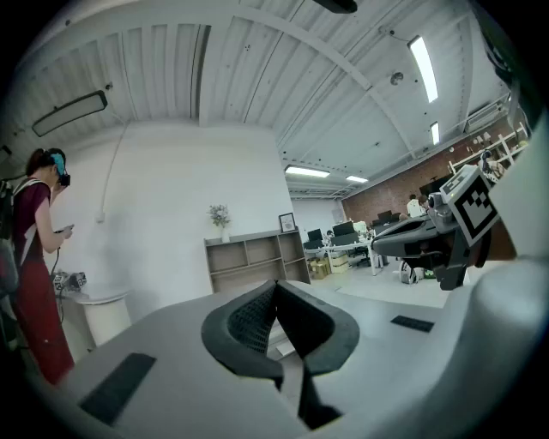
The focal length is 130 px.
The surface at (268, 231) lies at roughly 1.37 meters from the camera.
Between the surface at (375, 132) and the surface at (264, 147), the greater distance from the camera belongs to the surface at (375, 132).
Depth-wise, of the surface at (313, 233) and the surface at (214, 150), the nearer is the surface at (214, 150).
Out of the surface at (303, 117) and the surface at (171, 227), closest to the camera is the surface at (171, 227).
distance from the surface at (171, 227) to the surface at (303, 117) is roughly 2.45 meters
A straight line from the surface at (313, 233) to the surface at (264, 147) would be 3.33 meters long.
